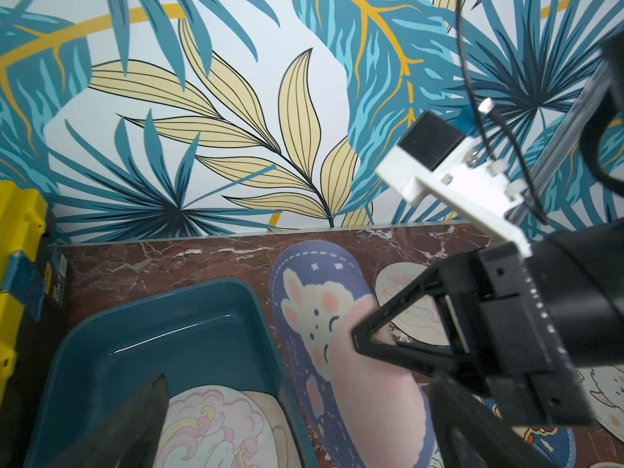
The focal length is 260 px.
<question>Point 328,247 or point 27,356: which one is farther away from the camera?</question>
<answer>Point 27,356 is the farther one.</answer>
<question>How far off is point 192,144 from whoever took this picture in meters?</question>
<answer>Looks like 0.478 meters.</answer>
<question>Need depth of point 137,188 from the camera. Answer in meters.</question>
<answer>0.500 meters, roughly.</answer>
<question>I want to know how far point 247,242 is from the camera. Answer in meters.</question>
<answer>It's roughly 0.572 meters from the lens.</answer>
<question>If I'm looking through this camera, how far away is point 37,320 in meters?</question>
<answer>Its depth is about 0.291 meters.</answer>
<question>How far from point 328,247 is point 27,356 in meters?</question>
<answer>roughly 0.334 meters</answer>
